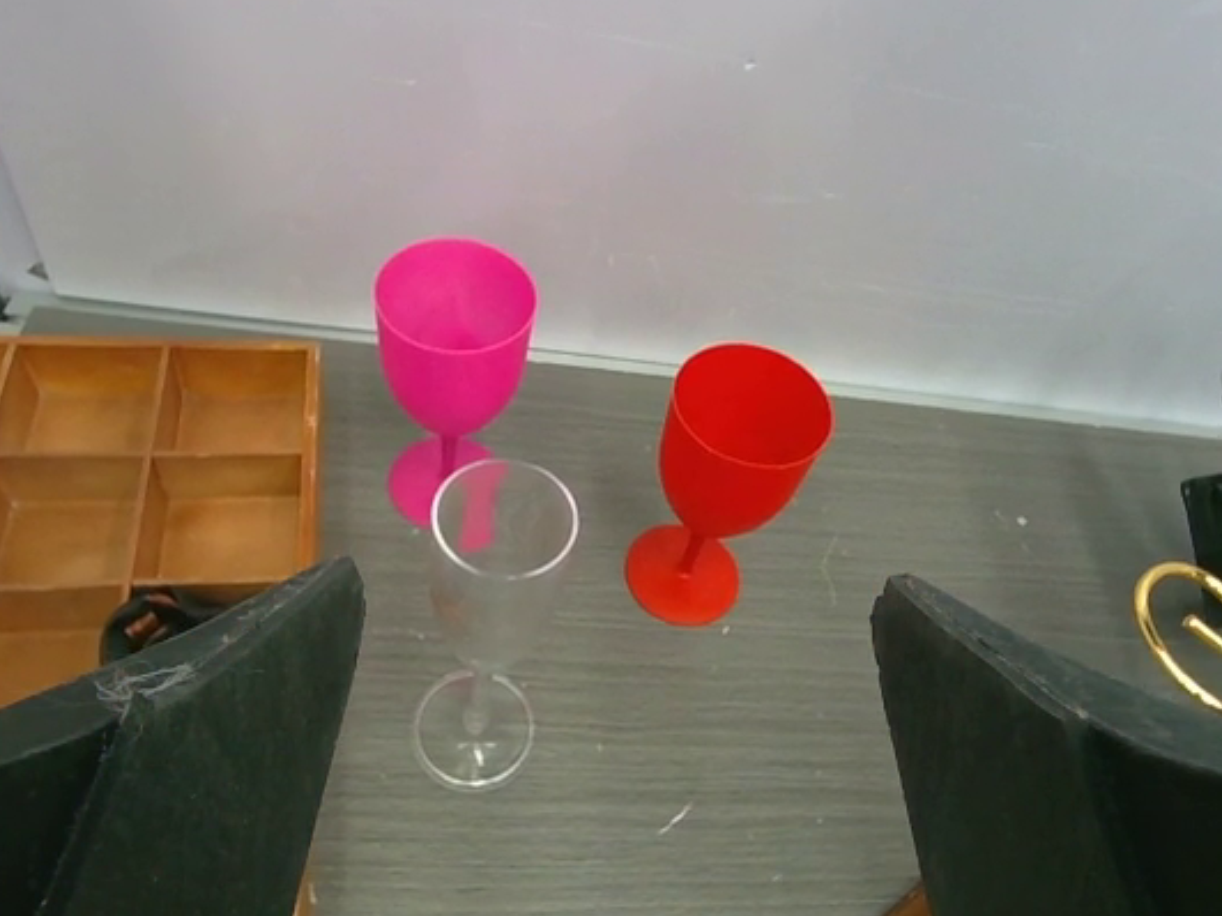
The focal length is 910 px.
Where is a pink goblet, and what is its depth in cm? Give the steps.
Location: (452, 300)
Endpoints: (390, 383), (518, 383)
Apparent size = 518 − 390 = 128 px
Actual size ≈ 6.6 cm
Distance = focal length × actual size ÷ apparent size = 910 × 6.6 ÷ 128 = 46.9 cm
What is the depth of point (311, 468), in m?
0.515
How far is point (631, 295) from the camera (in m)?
0.656
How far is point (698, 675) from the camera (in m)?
0.542
